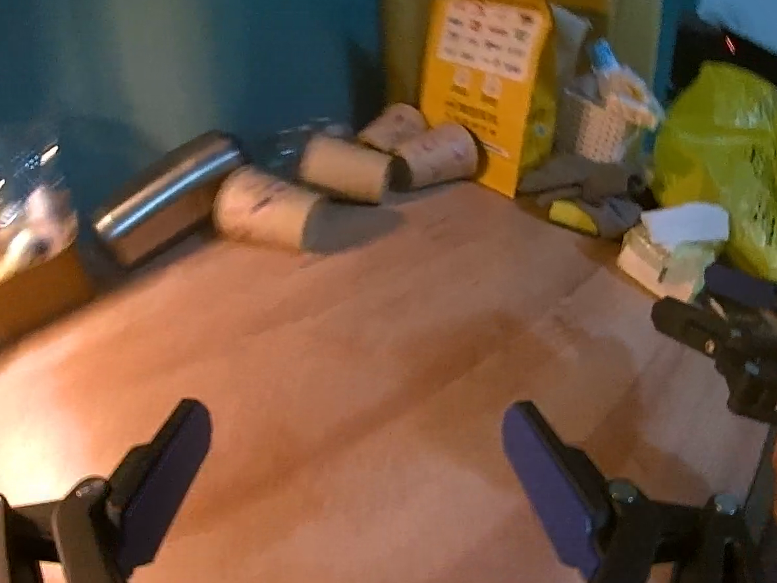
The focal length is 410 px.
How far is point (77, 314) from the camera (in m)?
0.313
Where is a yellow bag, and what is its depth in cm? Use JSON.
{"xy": [488, 78], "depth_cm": 37.1}
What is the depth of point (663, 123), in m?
0.340
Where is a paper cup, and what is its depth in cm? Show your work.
Pixel: (262, 209)
Edge pixels: (255, 242), (281, 179)
Apparent span = √((281 - 255)² + (242 - 179)²) = 68 px
True span ≈ 6.1 cm
Depth = focal length × true span / apparent span = 410 × 6.1 / 68 = 36.8 cm
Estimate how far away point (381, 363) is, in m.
0.284
